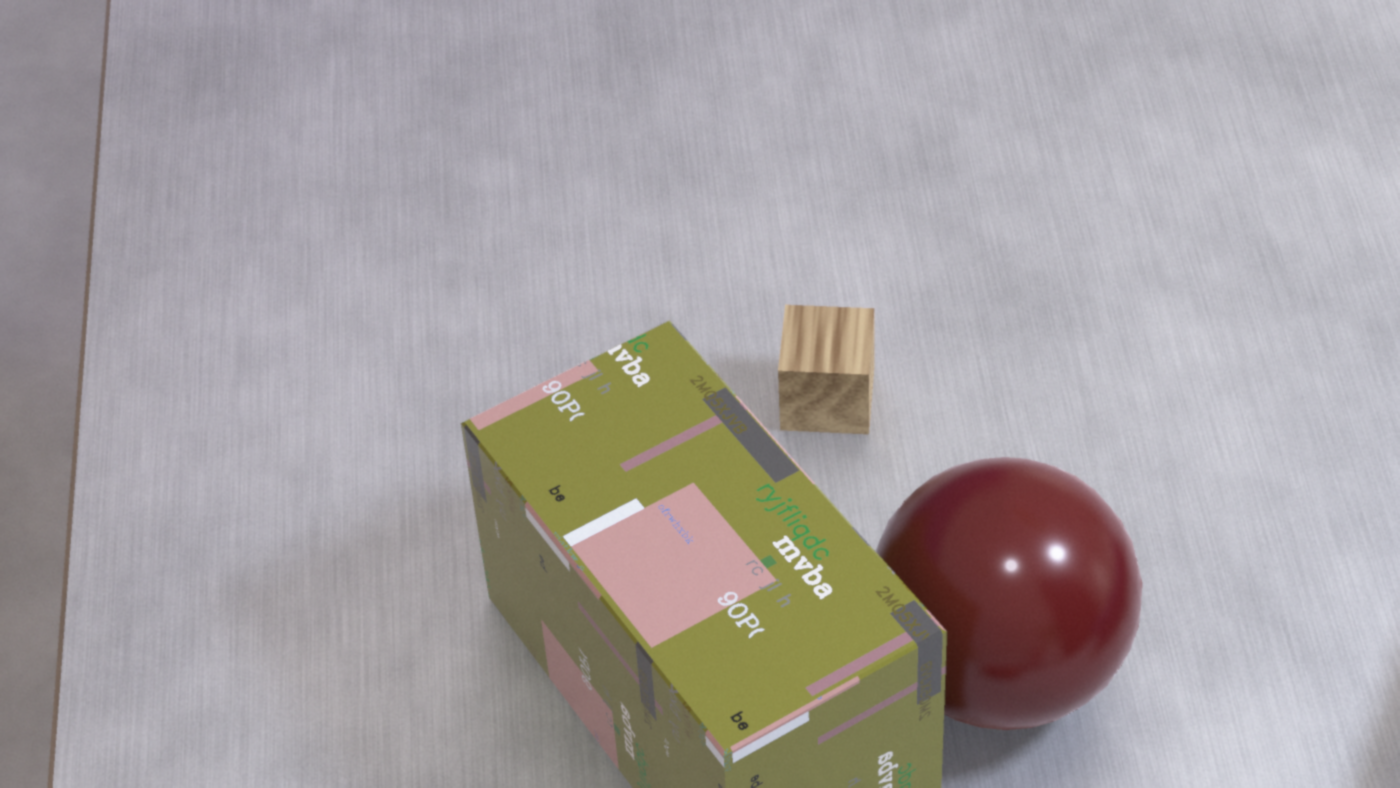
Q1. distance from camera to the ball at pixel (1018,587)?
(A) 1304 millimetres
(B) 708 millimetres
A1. (B)

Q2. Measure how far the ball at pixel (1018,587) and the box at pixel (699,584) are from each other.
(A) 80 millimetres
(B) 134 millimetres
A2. (A)

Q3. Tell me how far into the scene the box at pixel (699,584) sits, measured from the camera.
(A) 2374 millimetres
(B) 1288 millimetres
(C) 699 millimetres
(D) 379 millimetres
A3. (C)

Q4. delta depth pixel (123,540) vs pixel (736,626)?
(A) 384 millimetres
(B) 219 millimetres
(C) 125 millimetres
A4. (C)

